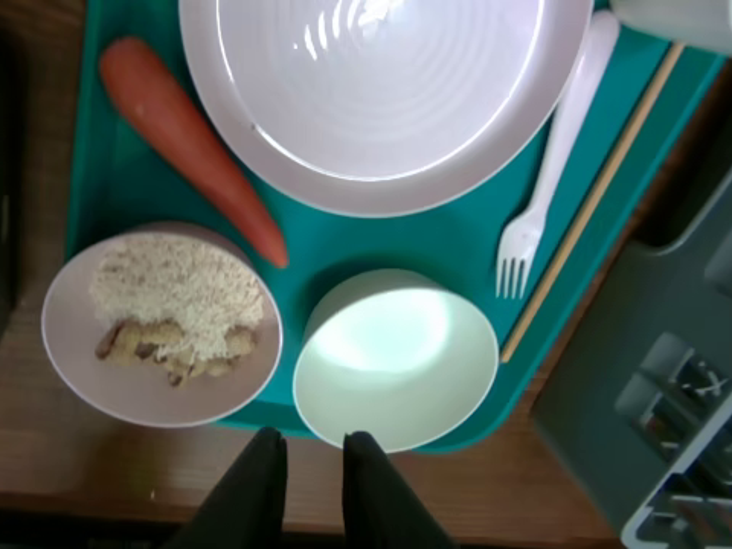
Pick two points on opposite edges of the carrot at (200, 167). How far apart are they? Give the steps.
Physical size ≈ 12.5 cm
Opposite edges: (111, 46), (268, 260)
Size in pixels = √((268 - 111)² + (260 - 46)²) = 265 px
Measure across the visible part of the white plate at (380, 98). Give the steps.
Physical size ≈ 17.0 cm
Opposite edges: (206, 108), (552, 108)
Size in pixels = 552 - 206 = 346 px
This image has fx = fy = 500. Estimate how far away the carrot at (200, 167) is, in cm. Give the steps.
Distance from the camera = focal length × physical size / size in pixels = 500 × 12.5 / 265 = 23.6 cm
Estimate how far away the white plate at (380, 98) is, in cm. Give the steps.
Distance from the camera = focal length × physical size / size in pixels = 500 × 17.0 / 346 = 24.6 cm
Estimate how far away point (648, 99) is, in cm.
26.7
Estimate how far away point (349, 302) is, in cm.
26.3
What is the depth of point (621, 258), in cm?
31.9
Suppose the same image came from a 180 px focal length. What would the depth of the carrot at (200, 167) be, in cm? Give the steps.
Distance from the camera = focal length × physical size / size in pixels = 180 × 12.5 / 265 = 8.5 cm
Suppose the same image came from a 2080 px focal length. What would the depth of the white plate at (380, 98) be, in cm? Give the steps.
Distance from the camera = focal length × physical size / size in pixels = 2080 × 17.0 / 346 = 102.2 cm
